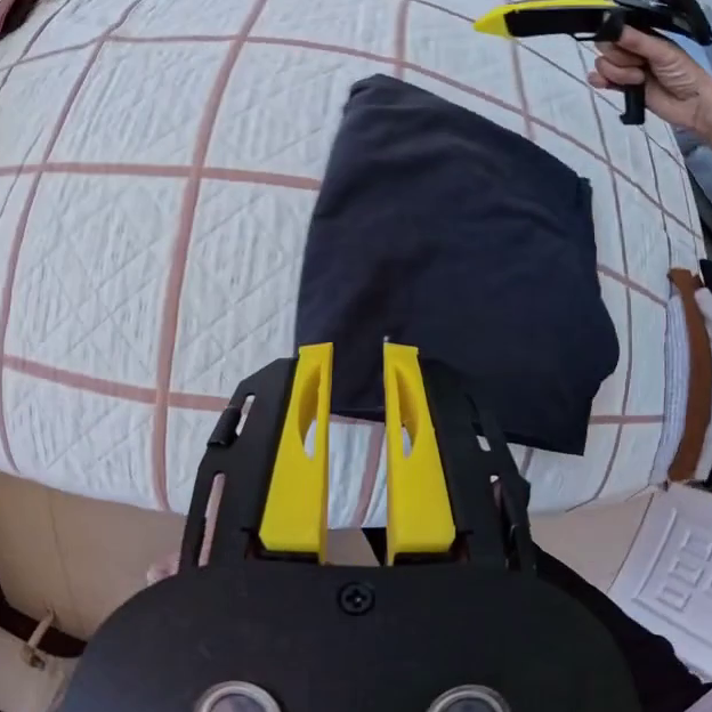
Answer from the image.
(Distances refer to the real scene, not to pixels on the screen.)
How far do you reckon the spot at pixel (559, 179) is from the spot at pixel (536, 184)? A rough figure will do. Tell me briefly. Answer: About 4cm, straight-line.
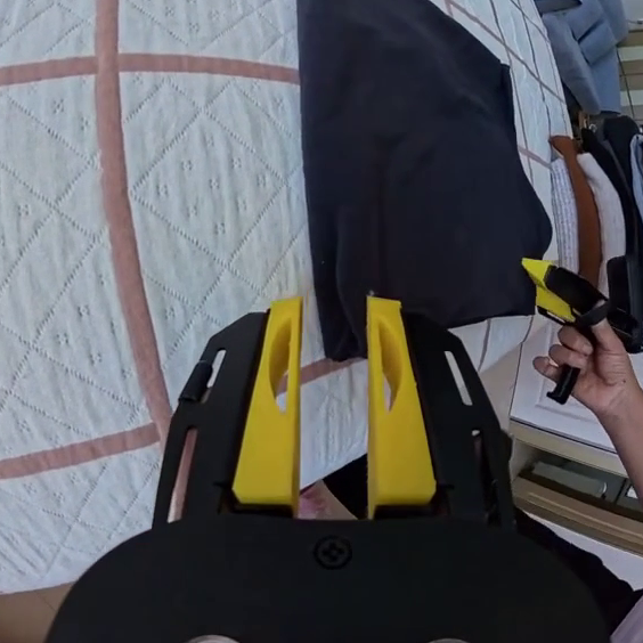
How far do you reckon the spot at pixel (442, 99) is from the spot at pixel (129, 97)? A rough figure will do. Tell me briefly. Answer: About 23cm, straight-line.
